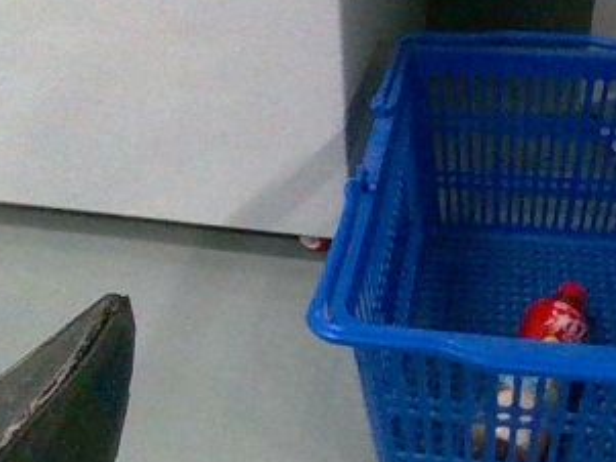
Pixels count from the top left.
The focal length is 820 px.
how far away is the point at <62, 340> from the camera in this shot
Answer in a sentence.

The distance from the camera to the point at <62, 340> comes out to 9.3 cm.

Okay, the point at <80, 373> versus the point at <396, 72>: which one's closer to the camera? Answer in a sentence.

Weighing the point at <80, 373> against the point at <396, 72> for camera distance, the nearer is the point at <80, 373>.

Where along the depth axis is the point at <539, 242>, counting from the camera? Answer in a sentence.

The camera is separated from the point at <539, 242> by 88.6 cm.

